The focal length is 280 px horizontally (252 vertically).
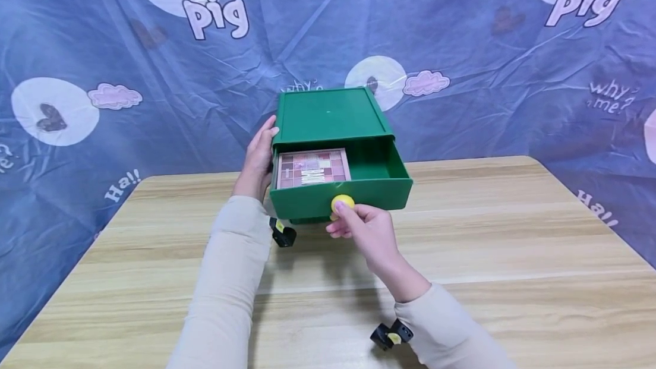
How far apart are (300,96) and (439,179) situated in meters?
0.38

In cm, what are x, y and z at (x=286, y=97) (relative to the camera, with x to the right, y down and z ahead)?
(-8.1, -18.9, 53.6)

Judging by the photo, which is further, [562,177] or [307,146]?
[562,177]

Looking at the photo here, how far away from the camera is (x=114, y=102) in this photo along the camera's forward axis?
541 mm

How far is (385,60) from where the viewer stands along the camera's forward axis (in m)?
0.53

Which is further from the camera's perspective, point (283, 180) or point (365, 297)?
point (365, 297)

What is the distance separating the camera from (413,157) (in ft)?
2.29

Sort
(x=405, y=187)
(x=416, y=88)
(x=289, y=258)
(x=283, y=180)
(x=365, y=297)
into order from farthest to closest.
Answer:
(x=416, y=88) > (x=289, y=258) > (x=365, y=297) > (x=283, y=180) > (x=405, y=187)

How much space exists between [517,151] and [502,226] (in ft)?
0.92

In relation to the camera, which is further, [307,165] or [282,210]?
[307,165]

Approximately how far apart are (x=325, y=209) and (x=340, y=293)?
0.17 m

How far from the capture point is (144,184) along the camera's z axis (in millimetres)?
678

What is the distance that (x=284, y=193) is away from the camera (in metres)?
0.35

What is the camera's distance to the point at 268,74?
1.764 ft

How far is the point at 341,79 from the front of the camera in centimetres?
55.6

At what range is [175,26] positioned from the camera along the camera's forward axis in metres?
0.45

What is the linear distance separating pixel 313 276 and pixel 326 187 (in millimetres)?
209

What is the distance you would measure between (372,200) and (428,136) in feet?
1.20

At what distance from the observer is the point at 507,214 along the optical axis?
1.818ft

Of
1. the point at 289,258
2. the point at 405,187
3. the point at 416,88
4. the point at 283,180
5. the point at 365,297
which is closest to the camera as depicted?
the point at 405,187

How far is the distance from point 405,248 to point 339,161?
9.00 inches

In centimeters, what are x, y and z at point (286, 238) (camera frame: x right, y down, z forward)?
(-6.2, 8.9, 40.6)

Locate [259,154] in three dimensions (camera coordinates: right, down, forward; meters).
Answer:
(-0.105, -0.051, 0.422)
